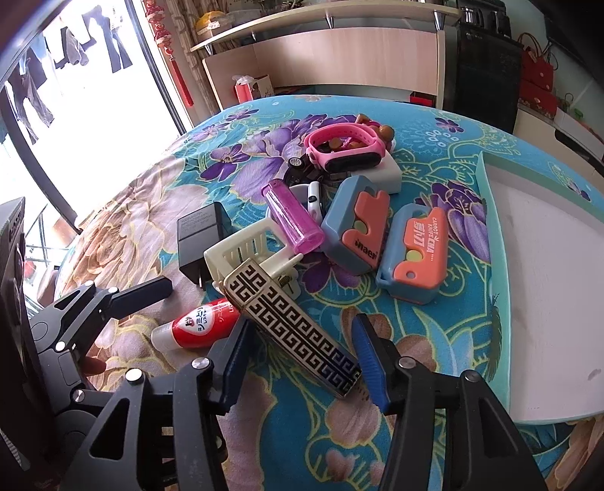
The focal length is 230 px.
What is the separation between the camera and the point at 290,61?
43.63 inches

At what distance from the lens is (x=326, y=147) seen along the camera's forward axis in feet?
0.644

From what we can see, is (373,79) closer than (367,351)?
No

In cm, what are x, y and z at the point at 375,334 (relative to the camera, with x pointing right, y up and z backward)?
(3.4, -3.4, -9.7)

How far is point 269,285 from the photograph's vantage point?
108mm

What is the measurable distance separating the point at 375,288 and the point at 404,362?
0.067 m

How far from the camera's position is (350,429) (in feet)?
0.303

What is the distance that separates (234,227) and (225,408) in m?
0.155

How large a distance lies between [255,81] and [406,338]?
1432 millimetres

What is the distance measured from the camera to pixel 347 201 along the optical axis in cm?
14.2

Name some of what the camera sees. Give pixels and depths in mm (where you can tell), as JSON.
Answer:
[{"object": "bottle", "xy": [196, 325], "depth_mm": 126}, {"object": "teal-rimmed white tray", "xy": [547, 283]}, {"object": "gold-and-black patterned lighter", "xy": [295, 329], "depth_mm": 103}]

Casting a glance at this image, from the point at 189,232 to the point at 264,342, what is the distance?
0.322ft

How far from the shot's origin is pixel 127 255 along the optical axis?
8.10 inches

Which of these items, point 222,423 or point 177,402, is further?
point 222,423

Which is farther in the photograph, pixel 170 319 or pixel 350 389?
pixel 170 319

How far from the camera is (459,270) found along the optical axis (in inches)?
5.22

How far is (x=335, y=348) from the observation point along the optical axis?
0.104 metres

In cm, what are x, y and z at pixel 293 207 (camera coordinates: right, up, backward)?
(-0.5, 3.4, -14.7)
